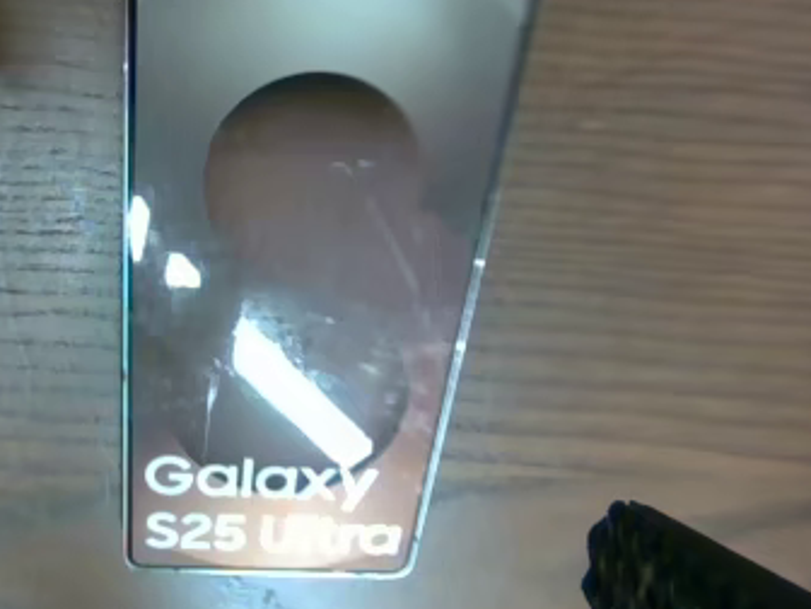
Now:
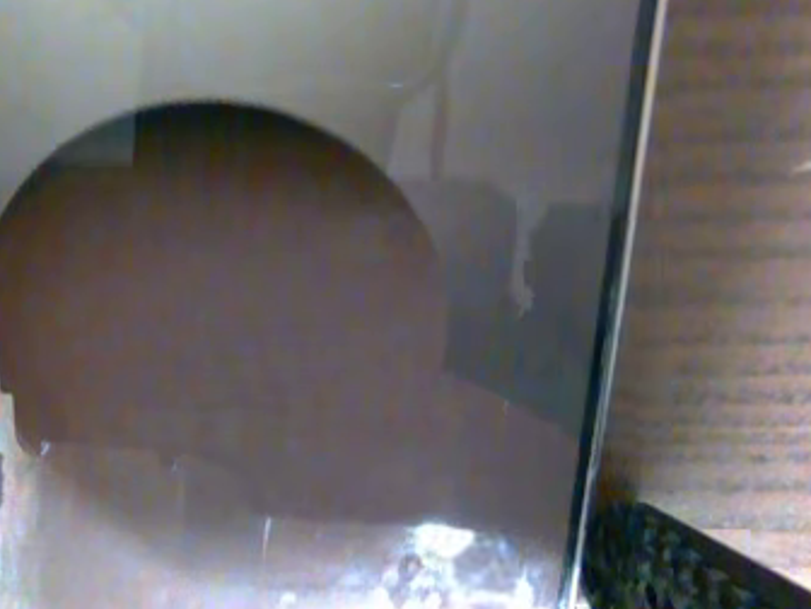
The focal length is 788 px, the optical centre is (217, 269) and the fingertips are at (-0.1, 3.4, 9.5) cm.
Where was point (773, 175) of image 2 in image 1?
[577, 127]
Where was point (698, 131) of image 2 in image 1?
[543, 104]
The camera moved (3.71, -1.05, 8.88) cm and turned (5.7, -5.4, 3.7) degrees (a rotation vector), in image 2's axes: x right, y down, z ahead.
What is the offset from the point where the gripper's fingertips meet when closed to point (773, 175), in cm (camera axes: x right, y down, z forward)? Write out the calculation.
Same point in image 1: (577, 127)
Lens distortion: small
With the camera's turn undone = (577, 127) rotated by (-5.7, 5.4, -3.7) degrees = (657, 176)
Parallax in x = 657 - 773 = -116 px
Pixels from centre = 657 - 217 = 440 px
Depth = (focal length * move right - pixels from centre * move ahead) / parallax = (788 * 3.71 - 440 * 8.88) / (-116) = (2923.48 - 3907.2) / (-116) = -983.72 / (-116) = 8.5 cm
Right of the camera = (x - centre x) * depth / focal length = (773 - 217) * 8.5 / 788 = 6.0 cm
Down from the camera = (y - centre y) * depth / focal length = (175 - 269) * 8.5 / 788 = -1.0 cm
From the fingertips = (right, down, depth) - fingertips = (6.0, -1.0, 8.5) - (-0.1, 3.4, 9.5) = (6.1, -4.4, -1.0) cm
Between the fingers? no
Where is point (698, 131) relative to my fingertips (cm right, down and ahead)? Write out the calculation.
Same point in image 1: (543, 104)
Lens distortion: small
With the camera's turn undone = (543, 104) rotated by (-5.7, 5.4, -3.7) degrees = (618, 155)
Parallax in x = 618 - 698 = -80 px
Pixels from centre = 618 - 217 = 401 px
Depth = (focal length * move right - pixels from centre * move ahead) / parallax = (788 * 3.71 - 401 * 8.88) / (-80) = (2923.48 - 3560.88) / (-80) = -637.4 / (-80) = 8.0 cm
Right of the camera = (x - centre x) * depth / focal length = (698 - 217) * 8.0 / 788 = 4.9 cm
Down from the camera = (y - centre y) * depth / focal length = (131 - 269) * 8.0 / 788 = -1.4 cm
From the fingertips = (right, down, depth) - fingertips = (4.9, -1.4, 8.0) - (-0.1, 3.4, 9.5) = (5.0, -4.8, -1.5) cm
Between the fingers? no
